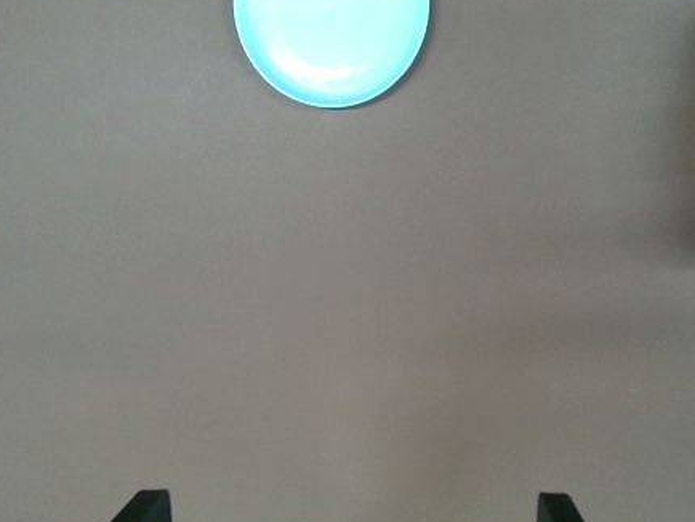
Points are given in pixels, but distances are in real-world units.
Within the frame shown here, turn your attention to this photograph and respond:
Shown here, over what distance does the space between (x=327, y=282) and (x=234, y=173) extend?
0.15m

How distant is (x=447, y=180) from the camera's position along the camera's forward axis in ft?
2.07

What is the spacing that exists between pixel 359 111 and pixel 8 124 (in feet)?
1.20

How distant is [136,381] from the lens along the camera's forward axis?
2.349 ft

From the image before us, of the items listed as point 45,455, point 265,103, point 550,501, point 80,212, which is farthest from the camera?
point 45,455

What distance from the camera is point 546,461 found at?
67.5 centimetres

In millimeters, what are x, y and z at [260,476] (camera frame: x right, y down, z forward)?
(-101, 252, 721)

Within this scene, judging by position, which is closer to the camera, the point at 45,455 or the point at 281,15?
the point at 281,15

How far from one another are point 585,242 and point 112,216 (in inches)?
19.57

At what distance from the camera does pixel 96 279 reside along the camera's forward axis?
698 millimetres

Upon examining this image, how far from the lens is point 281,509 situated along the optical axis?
0.73m

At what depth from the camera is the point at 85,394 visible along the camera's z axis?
72.7 centimetres

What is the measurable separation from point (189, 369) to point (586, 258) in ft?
1.47

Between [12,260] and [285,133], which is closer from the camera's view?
[285,133]

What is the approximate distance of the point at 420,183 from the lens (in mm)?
633

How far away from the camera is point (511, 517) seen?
693 mm

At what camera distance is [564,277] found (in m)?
0.63

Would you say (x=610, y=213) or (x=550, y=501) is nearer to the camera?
(x=550, y=501)

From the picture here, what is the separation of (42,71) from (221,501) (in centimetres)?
51.0

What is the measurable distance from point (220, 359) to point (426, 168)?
1.011 ft

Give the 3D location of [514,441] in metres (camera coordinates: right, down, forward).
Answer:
(0.188, 0.202, 0.675)

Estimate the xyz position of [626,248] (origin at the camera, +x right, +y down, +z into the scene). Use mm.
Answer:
(288, -12, 619)

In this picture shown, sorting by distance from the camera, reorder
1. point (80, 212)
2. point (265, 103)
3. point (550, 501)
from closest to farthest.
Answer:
point (550, 501) → point (265, 103) → point (80, 212)
